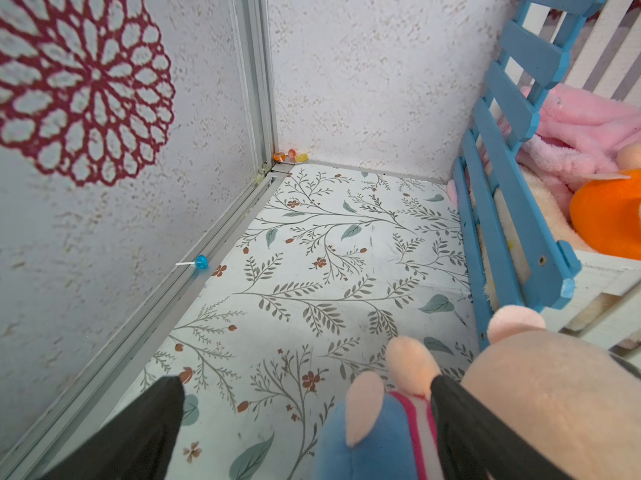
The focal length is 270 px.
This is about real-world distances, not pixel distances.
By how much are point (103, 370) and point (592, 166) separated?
44.6 cm

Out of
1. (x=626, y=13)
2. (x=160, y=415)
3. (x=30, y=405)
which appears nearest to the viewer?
(x=160, y=415)

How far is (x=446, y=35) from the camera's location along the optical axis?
32.7 cm

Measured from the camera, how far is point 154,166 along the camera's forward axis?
0.918ft

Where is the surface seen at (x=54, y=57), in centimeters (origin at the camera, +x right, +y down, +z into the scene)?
(-19.1, -12.4, 18.7)

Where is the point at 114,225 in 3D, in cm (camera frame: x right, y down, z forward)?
(-19.8, -1.3, 25.3)

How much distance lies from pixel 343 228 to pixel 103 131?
0.825 ft

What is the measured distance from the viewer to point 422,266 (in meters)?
0.29

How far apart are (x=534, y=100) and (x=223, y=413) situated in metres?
0.33

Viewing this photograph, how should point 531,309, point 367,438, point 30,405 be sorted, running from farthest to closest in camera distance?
1. point 30,405
2. point 531,309
3. point 367,438

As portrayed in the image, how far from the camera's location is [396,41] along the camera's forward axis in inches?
13.59

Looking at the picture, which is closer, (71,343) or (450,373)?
(450,373)

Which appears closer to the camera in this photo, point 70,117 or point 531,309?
point 531,309

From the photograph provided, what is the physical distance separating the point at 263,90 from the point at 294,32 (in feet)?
0.28

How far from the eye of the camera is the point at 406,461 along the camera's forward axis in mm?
108

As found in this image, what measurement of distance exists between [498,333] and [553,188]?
0.16m

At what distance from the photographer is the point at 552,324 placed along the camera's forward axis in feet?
0.57

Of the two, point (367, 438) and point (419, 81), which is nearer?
point (367, 438)

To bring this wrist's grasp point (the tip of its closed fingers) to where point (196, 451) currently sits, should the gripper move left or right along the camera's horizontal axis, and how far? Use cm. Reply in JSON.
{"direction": "left", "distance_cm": 7.9}

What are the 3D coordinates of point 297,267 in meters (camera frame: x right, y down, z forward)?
(-0.026, 0.028, 0.290)

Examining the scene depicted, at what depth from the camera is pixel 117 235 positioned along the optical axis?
10.16 inches

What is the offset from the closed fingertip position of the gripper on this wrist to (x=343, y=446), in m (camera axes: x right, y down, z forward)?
(0.012, 0.034, 0.022)

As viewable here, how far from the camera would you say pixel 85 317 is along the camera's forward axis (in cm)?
24.6

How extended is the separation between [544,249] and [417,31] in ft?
0.98

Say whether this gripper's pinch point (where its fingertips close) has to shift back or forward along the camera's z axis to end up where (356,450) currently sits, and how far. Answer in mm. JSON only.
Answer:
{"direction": "forward", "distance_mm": 19}

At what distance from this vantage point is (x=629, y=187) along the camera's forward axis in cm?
19.1

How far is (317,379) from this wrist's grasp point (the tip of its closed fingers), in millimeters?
125
